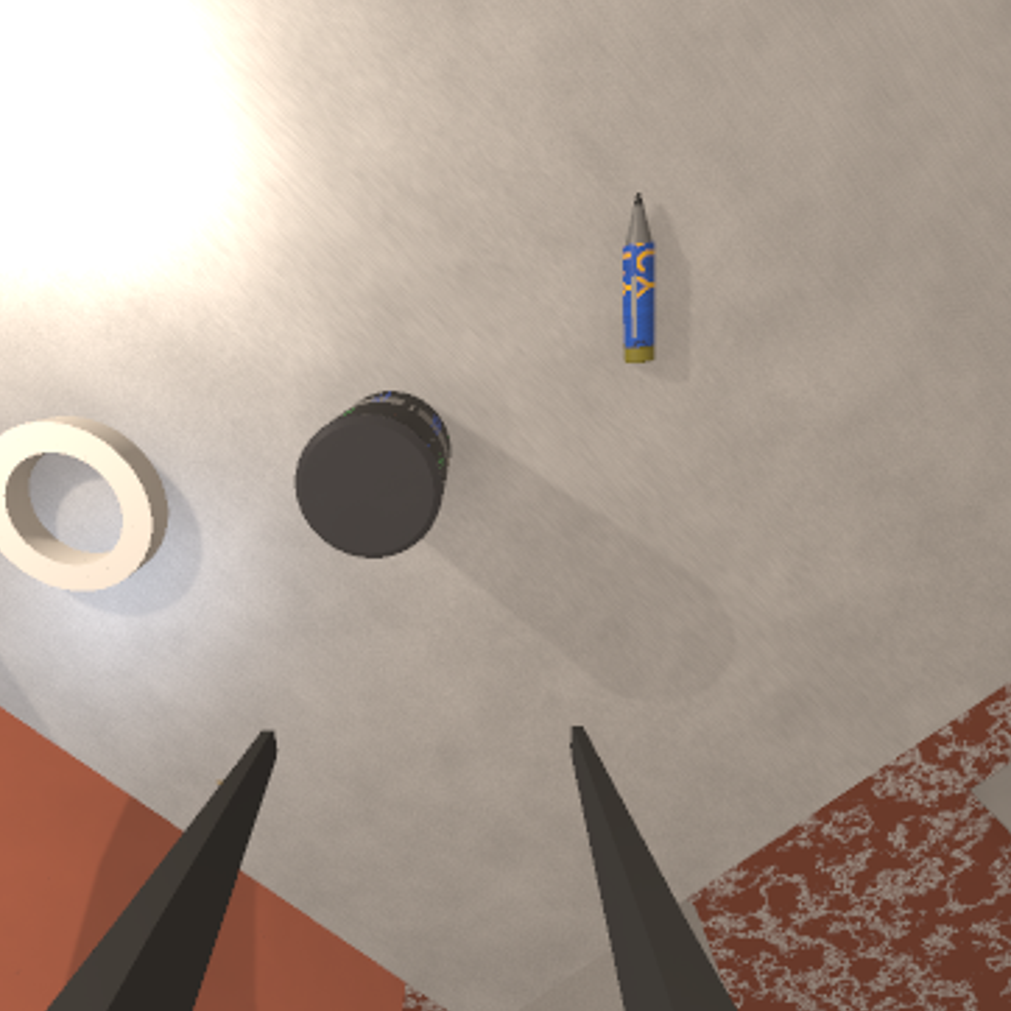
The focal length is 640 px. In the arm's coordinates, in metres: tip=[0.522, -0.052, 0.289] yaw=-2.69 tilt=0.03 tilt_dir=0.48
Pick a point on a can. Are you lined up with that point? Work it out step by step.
Can: pixel (375, 476)
Spot straight below the gripper: (459, 466)
Gap right in the image ≈ -0.037 m
Gap up in the image ≈ 0.020 m
Image right, in the arm's axes = (cos(yaw), sin(yaw)) = (cos(-2.69), sin(-2.69)) = (-0.900, -0.436)
Image up, in the arm's axes = (-sin(yaw), cos(yaw)) = (0.436, -0.900)
Move = gap right × image right + gap up × image up = -0.037 × (-0.900, -0.436) + 0.020 × (0.436, -0.900) = (0.042, -0.002) m
Target = tip + move = (0.522, -0.052) + (0.042, -0.002) = (0.564, -0.054) m
Distance to move = √(0.042² + (-0.002)²) = 0.042 m
Lined up (within 0.02 m)? 0.042 ≥ 0.02, so no
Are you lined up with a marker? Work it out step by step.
Marker: pixel (638, 289)
Spot straight below the gripper: (459, 466)
Gap right in the image ≈ 0.104 m
Gap up in the image ≈ 0.105 m
Image right, in the arm's axes = (cos(yaw), sin(yaw)) = (cos(-2.69), sin(-2.69)) = (-0.900, -0.436)
Image up, in the arm's axes = (-sin(yaw), cos(yaw)) = (0.436, -0.900)
Move = gap right × image right + gap up × image up = 0.104 × (-0.900, -0.436) + 0.105 × (0.436, -0.900) = (-0.048, -0.140) m
Target = tip + move = (0.522, -0.052) + (-0.048, -0.140) = (0.474, -0.192) m
Distance to move = √((-0.048)² + (-0.140)²) = 0.148 m
Lined up (within 0.02 m)? 0.148 ≥ 0.02, so no
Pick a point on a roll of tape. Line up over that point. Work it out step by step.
Roll of tape: pixel (23, 523)
Spot straight below the gripper: (459, 466)
Gap right in the image ≈ -0.292 m
Gap up in the image ≈ -0.033 m
Image right, in the arm's axes = (cos(yaw), sin(yaw)) = (cos(-2.69), sin(-2.69)) = (-0.900, -0.436)
Image up, in the arm's axes = (-sin(yaw), cos(yaw)) = (0.436, -0.900)
Move = gap right × image right + gap up × image up = -0.292 × (-0.900, -0.436) + (-0.033) × (0.436, -0.900) = (0.248, 0.157) m
Target = tip + move = (0.522, -0.052) + (0.248, 0.157) = (0.770, 0.105) m
Distance to move = √(0.248² + 0.157²) = 0.294 m
Lined up already (within 0.02 m)? 0.294 ≥ 0.02, so no
